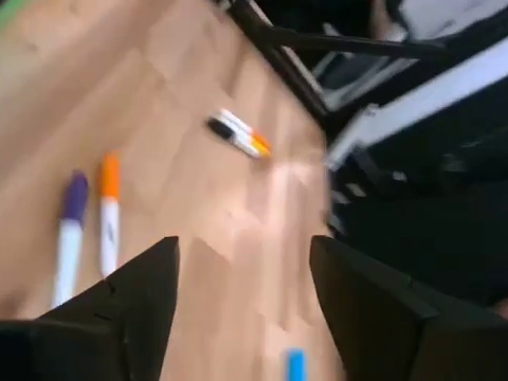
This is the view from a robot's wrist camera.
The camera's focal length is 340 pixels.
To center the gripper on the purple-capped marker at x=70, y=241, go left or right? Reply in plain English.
Measured against the claw, the purple-capped marker at x=70, y=241 lies left.
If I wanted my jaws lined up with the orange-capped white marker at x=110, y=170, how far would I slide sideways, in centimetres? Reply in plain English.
The off-center distance of the orange-capped white marker at x=110, y=170 from the gripper centerline is 8.5 centimetres left.
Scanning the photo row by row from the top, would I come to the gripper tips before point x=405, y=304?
Yes.
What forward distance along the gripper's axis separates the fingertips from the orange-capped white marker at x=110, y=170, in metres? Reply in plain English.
Counting only the direction the gripper points, the orange-capped white marker at x=110, y=170 is ahead of the jaw tips by 0.134 metres.
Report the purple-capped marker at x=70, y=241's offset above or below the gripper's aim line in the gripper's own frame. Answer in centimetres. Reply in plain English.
In the gripper's frame, the vertical correction needed to align with the purple-capped marker at x=70, y=241 is 3.8 centimetres down.
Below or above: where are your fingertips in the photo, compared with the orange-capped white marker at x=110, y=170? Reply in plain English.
In the photo, the fingertips are below the orange-capped white marker at x=110, y=170.
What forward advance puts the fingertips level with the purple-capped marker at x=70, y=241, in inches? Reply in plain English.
The gripper's remaining advance to be level with the purple-capped marker at x=70, y=241 is 3.1 inches.
